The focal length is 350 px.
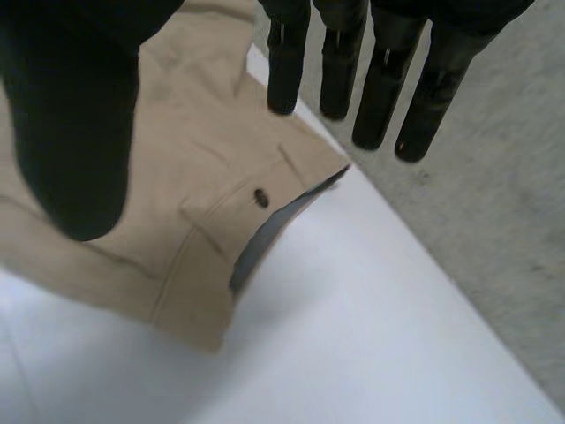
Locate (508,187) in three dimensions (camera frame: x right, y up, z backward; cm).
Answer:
(32.9, 3.1, -49.6)

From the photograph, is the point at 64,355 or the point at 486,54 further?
the point at 486,54

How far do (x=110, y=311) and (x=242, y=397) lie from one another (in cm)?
13.7

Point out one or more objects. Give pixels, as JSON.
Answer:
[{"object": "dark button", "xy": [260, 197]}]

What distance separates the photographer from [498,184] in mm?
503

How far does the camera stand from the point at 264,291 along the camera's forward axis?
14.56 inches

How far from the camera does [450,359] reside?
429 millimetres

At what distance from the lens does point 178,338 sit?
31.2 centimetres

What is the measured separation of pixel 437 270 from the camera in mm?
544

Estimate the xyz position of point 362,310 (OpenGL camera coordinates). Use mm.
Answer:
(96, -117, -402)

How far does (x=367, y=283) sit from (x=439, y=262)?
0.196 m

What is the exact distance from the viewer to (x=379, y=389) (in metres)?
0.357

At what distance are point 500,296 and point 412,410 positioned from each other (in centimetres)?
25.9

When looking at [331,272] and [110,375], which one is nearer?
[110,375]

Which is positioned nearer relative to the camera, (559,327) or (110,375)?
(110,375)

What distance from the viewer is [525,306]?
49.8cm

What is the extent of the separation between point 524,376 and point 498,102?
39.6 cm

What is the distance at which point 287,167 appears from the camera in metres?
0.489
